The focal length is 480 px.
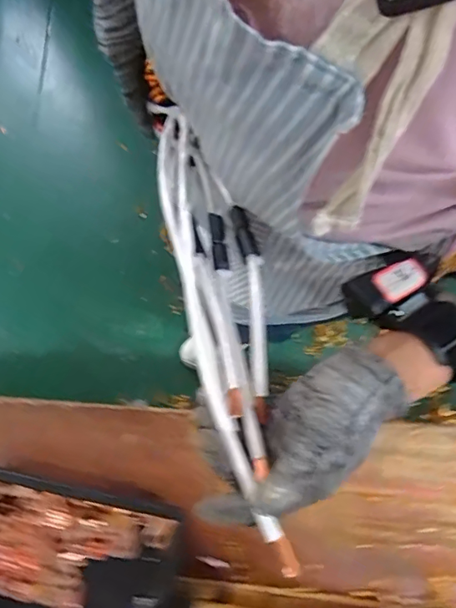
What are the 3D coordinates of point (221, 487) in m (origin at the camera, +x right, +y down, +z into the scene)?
(-0.007, 0.197, 0.517)

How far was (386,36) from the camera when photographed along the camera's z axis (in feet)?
0.581

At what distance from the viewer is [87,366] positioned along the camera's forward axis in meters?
1.292

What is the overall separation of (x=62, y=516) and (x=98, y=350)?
2.703 feet

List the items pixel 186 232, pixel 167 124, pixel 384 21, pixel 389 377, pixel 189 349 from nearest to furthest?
pixel 384 21
pixel 389 377
pixel 186 232
pixel 167 124
pixel 189 349

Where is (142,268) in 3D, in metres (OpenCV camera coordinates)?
(-0.245, -0.102, 1.377)

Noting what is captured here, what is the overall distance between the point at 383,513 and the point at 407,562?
0.053m

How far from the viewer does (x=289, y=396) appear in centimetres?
33.8

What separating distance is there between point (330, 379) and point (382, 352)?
4.0 centimetres

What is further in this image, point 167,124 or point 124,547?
point 124,547

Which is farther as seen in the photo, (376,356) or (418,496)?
(418,496)

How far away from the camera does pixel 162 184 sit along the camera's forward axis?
42.2cm

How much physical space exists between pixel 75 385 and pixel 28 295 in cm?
31.8

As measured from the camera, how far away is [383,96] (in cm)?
19.4

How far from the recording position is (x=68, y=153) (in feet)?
4.784

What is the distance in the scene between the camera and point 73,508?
508mm

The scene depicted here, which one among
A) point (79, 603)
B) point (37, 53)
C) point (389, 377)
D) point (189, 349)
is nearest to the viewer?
point (389, 377)

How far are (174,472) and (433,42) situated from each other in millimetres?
467

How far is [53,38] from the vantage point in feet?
4.624

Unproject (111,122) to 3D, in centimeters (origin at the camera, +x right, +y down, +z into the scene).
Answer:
(-36.7, -57.2, 151.3)

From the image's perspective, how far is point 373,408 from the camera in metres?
0.296

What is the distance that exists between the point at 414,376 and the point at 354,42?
20.8 cm

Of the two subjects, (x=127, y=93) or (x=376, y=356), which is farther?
(x=127, y=93)
